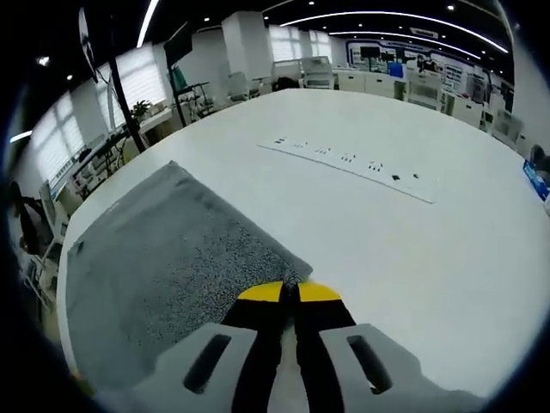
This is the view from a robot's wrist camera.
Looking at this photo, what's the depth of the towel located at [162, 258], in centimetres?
I'd say 14.9 centimetres.

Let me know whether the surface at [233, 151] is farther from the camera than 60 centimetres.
no

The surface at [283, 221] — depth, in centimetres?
Looks like 18.1 centimetres.

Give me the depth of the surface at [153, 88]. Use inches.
Its depth is about 110.6 inches.

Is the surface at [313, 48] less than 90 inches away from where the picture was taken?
no

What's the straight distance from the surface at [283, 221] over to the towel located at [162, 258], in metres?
Estimated: 0.133 metres.

